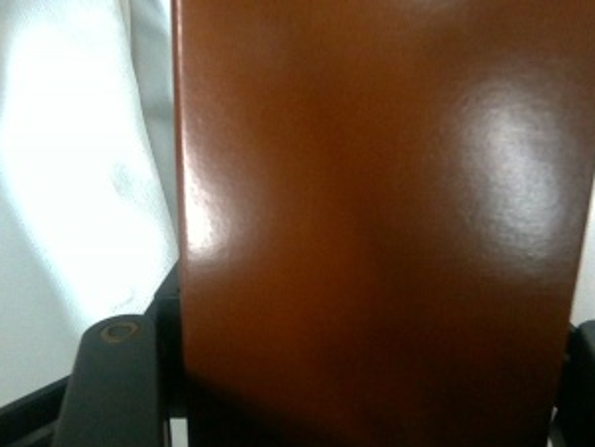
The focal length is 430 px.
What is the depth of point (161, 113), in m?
0.156
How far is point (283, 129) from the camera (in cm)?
6.3
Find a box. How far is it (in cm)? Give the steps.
Pixel: (382, 228)
Edges: (182, 237), (582, 237)
Size in the image = 582 - 182 = 400 px
Physical size ~ 6.1 cm
Depth = focal length * physical size / size in the image = 430 * 6.1 / 400 = 6.6 cm
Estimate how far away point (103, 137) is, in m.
0.130
